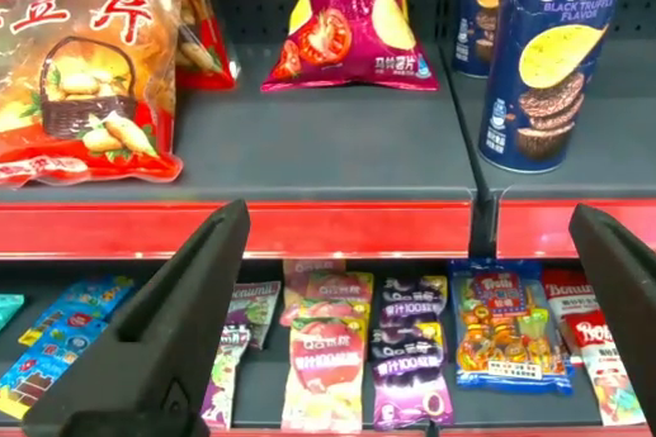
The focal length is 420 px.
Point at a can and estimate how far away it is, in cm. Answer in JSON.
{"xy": [552, 31], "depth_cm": 23.2}
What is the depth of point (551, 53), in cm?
23.8
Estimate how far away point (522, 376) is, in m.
0.590
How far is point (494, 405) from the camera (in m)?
0.591
